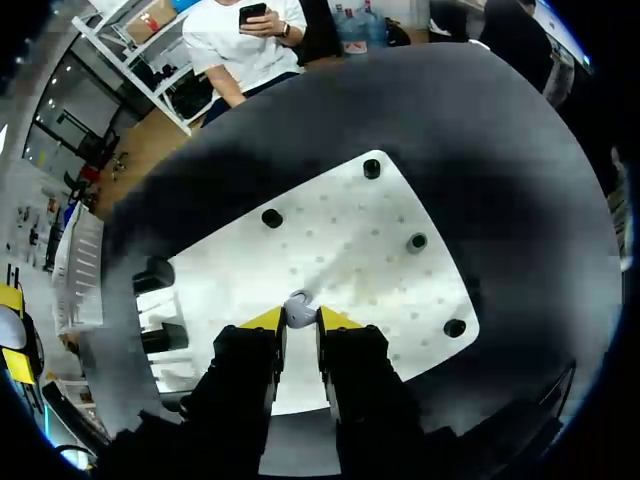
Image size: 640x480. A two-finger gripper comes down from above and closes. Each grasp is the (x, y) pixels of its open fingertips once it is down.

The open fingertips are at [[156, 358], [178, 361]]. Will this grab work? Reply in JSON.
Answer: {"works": false, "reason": "misses"}

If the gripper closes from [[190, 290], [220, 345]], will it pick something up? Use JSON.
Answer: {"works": false, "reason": "misses"}

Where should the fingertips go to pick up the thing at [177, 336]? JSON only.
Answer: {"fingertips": [[179, 315], [191, 356]]}

